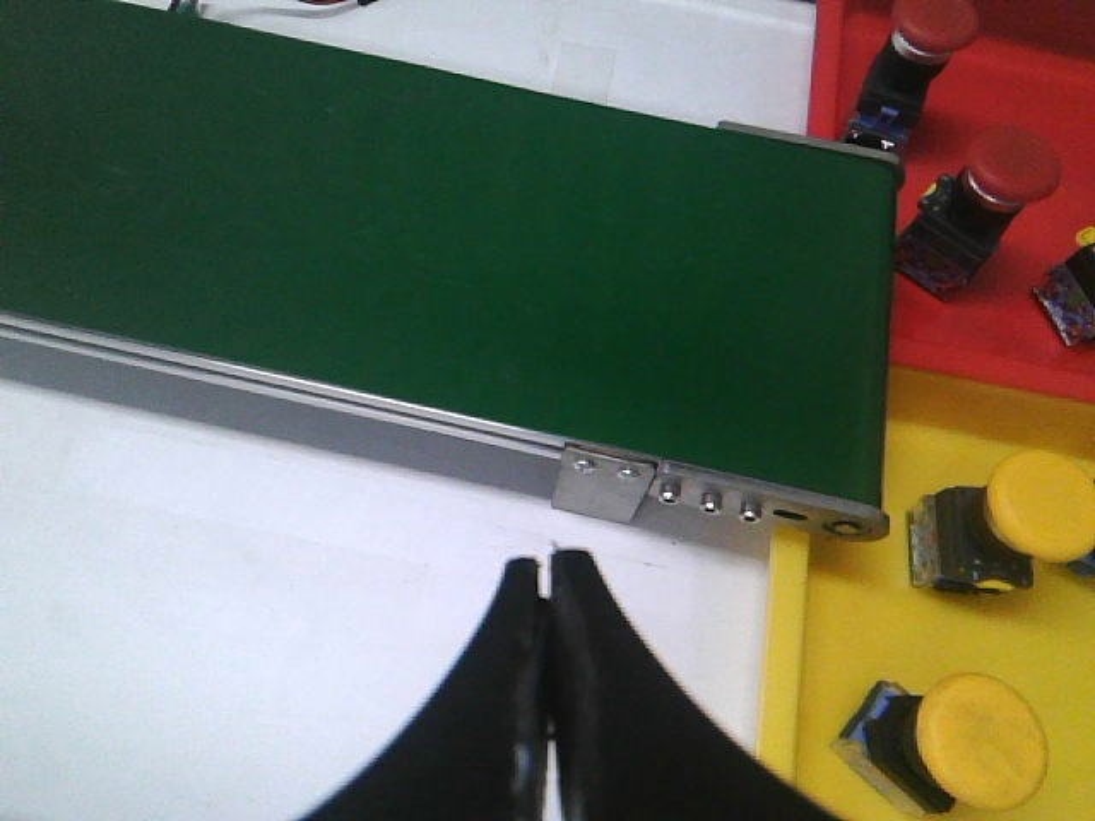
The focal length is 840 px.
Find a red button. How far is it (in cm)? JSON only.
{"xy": [936, 26], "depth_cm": 37.2}
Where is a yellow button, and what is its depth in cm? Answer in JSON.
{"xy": [979, 734], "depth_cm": 24.9}
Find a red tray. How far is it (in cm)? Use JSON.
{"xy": [1023, 72], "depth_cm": 47.0}
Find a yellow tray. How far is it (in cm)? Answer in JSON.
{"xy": [864, 628], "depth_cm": 33.6}
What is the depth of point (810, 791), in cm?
31.0
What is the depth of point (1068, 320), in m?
0.39
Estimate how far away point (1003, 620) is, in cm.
34.0
